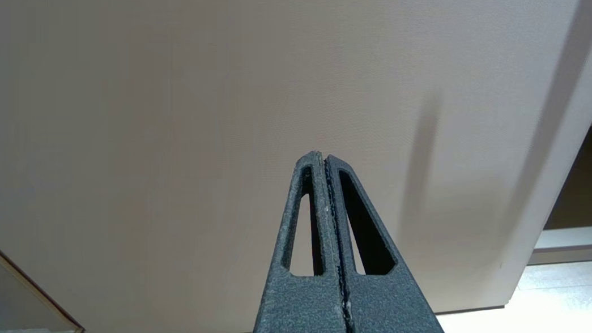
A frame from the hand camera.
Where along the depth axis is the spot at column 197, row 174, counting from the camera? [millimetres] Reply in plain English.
Looking through the camera, the spot at column 197, row 174 is about 535 millimetres away.
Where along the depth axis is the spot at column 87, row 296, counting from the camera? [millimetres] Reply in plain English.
Looking through the camera, the spot at column 87, row 296 is about 716 millimetres away.
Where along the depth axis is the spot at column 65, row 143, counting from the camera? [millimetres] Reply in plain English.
Looking through the camera, the spot at column 65, row 143 is about 492 millimetres away.
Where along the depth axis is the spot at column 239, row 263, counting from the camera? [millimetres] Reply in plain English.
Looking through the camera, the spot at column 239, row 263 is about 668 millimetres away.
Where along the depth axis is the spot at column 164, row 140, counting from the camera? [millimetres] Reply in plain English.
Looking through the camera, the spot at column 164, row 140 is about 497 millimetres away.
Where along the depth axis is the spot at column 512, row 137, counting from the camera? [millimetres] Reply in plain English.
Looking through the camera, the spot at column 512, row 137 is about 522 millimetres away.
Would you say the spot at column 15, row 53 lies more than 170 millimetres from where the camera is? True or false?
True
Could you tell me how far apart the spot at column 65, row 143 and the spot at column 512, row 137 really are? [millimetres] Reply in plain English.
The spot at column 65, row 143 and the spot at column 512, row 137 are 618 millimetres apart.
